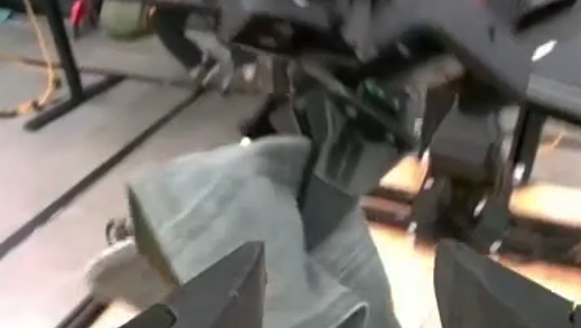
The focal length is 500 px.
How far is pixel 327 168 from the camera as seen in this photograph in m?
0.244

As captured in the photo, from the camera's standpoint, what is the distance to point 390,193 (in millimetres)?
746

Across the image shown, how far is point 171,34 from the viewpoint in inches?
122.94

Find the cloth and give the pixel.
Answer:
[257, 237]

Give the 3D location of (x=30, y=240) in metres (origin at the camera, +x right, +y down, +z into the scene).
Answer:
(-1.080, 0.317, 2.108)

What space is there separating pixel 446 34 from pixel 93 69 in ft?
12.846

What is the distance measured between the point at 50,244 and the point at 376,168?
2.123m

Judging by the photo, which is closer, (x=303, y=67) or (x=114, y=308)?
(x=303, y=67)

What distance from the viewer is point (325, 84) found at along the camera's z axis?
261 millimetres

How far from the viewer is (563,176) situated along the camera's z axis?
220.3cm

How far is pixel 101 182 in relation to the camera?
2466 millimetres

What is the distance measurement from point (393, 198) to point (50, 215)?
1.950 m

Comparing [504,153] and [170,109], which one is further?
[170,109]

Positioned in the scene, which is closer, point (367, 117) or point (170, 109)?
point (367, 117)

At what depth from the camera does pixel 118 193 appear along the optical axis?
2.381 meters

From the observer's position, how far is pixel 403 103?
0.244 metres

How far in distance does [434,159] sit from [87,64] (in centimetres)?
369.5

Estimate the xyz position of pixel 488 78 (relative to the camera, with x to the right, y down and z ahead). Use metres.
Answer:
(0.081, -0.035, 0.203)
